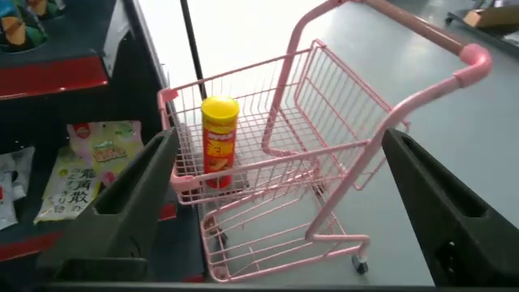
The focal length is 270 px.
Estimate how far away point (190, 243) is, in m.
1.008
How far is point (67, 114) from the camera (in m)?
0.758
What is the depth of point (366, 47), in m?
2.413
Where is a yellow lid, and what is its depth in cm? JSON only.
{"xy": [220, 106], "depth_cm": 49.5}
